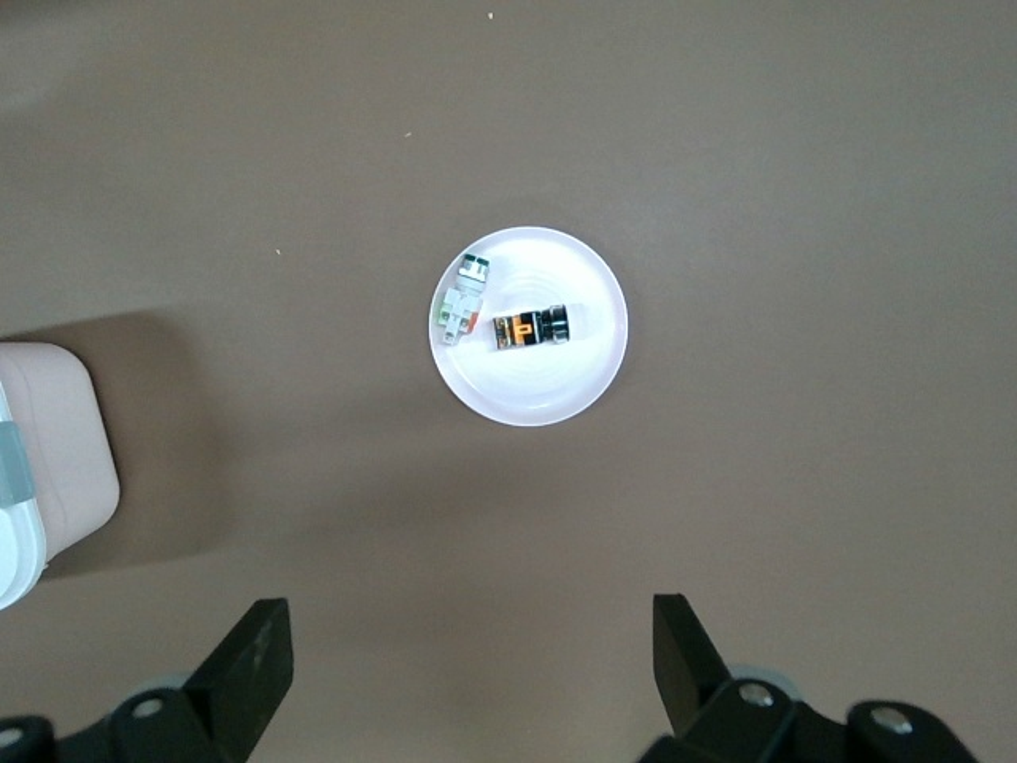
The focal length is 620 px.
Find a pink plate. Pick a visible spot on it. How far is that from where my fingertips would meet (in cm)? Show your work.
Where the fingertips would meet: pixel (471, 607), depth ≈ 16.4 cm
Pink plate: pixel (533, 398), depth ≈ 59.5 cm
Forward = object depth - fingertip depth = 59.5 - 16.4 = 43.1 cm
Right of the fingertips ≈ 3.1 cm
Down from the fingertips ≈ -4.6 cm
Distance = √(forward² + right² + down²) = √(43.1² + 3.1² + (-4.6)²) = 43.5 cm
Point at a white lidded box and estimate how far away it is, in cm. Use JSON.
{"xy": [50, 461], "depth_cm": 52.5}
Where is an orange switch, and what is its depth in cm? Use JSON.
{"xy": [533, 328], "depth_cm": 55.4}
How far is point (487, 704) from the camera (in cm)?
64.1
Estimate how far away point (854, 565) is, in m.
0.60
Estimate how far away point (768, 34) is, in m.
0.54
